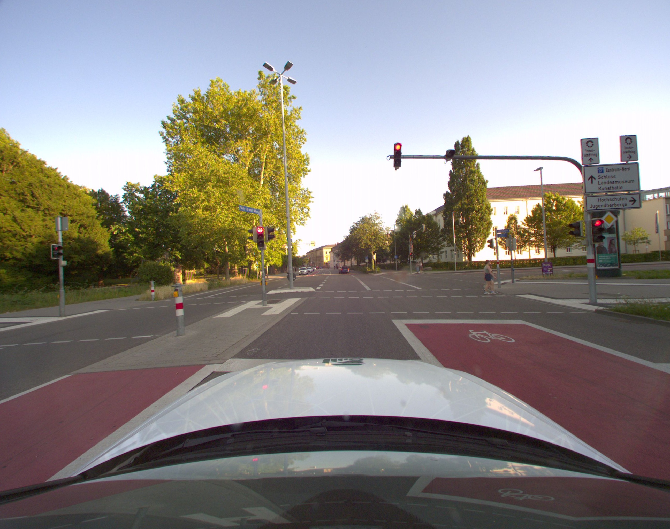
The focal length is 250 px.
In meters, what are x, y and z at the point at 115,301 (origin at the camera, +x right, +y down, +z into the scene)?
(-14.46, 2.46, 16.19)

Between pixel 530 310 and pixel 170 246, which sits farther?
pixel 170 246

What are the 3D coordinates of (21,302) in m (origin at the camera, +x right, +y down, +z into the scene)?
(-17.48, 2.13, 13.78)

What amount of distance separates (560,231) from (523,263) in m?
8.74

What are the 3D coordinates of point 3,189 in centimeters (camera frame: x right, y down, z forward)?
(-3401, -732, 2534)

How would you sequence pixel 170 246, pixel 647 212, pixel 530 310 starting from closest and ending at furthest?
pixel 530 310, pixel 170 246, pixel 647 212

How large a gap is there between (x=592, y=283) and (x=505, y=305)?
31.1 ft

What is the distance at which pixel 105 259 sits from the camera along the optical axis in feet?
104

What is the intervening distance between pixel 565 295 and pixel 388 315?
8719mm

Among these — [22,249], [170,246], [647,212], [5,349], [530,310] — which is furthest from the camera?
[647,212]

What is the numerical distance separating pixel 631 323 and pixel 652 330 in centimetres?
82

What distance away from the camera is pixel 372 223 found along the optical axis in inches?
1736

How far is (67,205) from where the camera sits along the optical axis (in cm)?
2692

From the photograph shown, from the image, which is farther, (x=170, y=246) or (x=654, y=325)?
(x=170, y=246)

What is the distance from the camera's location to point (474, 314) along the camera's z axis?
295 inches

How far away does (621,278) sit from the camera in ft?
52.5

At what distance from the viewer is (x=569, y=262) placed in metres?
35.7

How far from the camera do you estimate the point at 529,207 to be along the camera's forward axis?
51420mm

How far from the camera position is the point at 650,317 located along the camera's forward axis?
252 inches

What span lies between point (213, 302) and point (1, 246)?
2739cm

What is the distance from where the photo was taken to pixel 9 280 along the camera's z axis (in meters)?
23.4

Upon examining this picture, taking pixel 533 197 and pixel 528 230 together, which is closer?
pixel 528 230

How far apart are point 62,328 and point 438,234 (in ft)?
148
